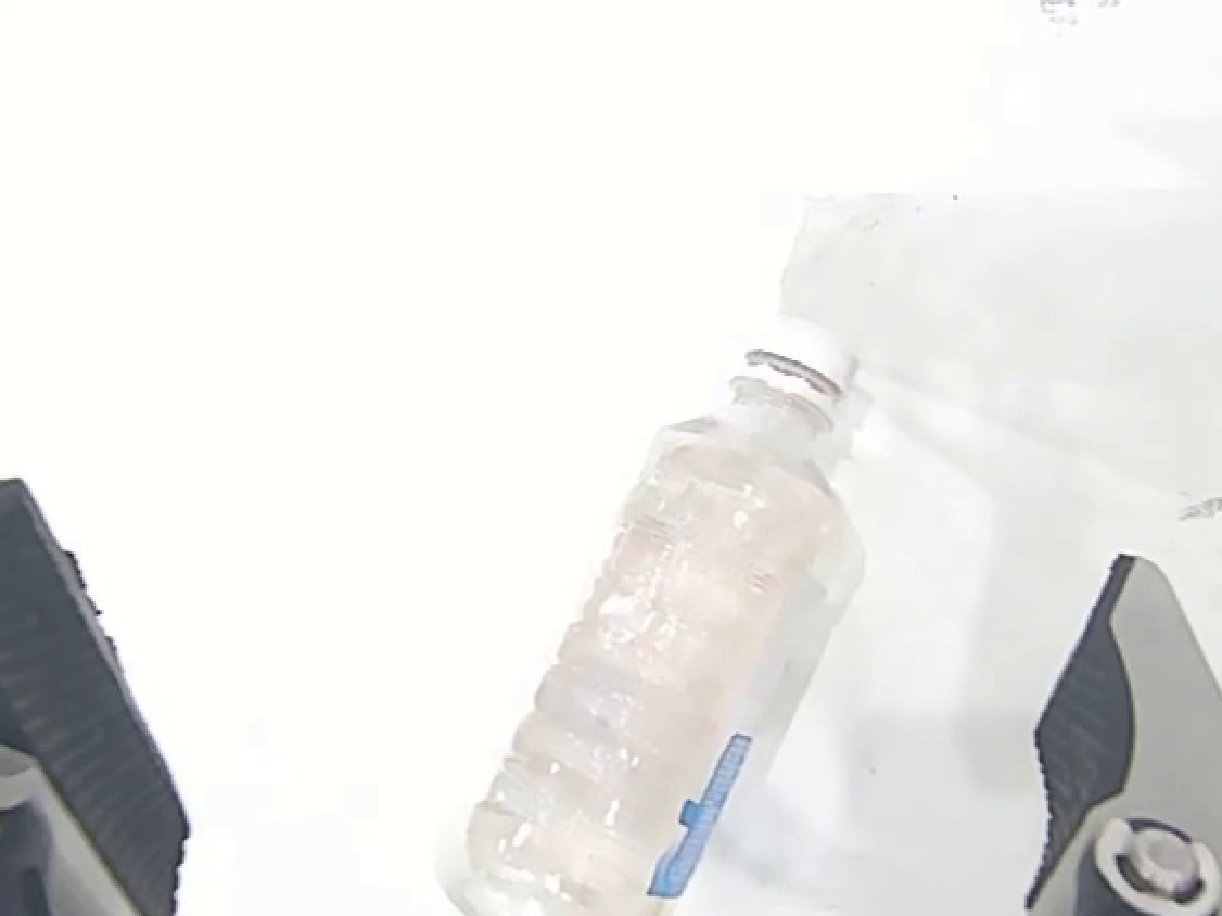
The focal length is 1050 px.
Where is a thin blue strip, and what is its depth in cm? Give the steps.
Location: (697, 821)
Edges: (661, 900), (737, 734)
Span in pixels = √((737 - 661)² + (900 - 734)²) = 183 px
Real span ≈ 4.6 cm
Distance = focal length × real span / span in pixels = 1050 × 4.6 / 183 = 26.4 cm
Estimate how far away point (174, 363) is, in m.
0.37
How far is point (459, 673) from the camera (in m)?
0.33
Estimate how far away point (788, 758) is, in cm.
31.1
